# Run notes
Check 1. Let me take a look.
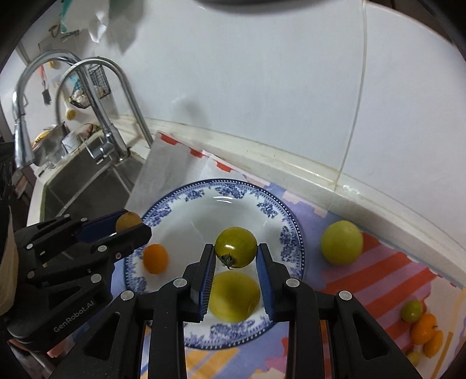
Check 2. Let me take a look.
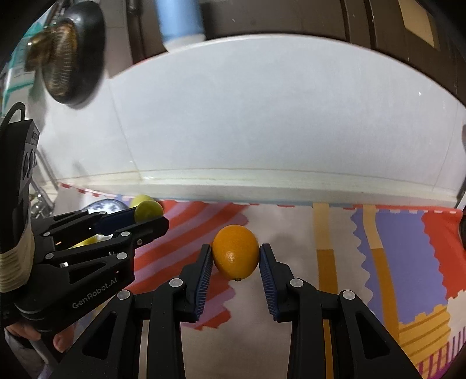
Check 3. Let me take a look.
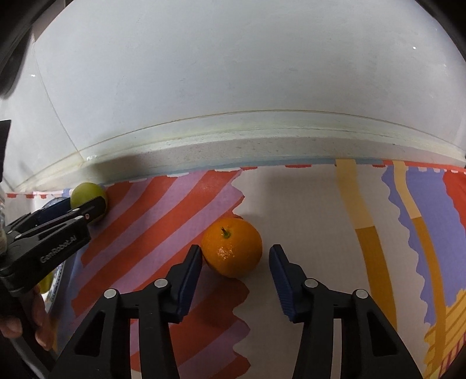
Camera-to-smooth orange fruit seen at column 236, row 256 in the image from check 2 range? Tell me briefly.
Depth: 10.7 cm.
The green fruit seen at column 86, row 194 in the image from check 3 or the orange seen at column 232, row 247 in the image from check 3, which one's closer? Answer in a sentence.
I'd say the orange.
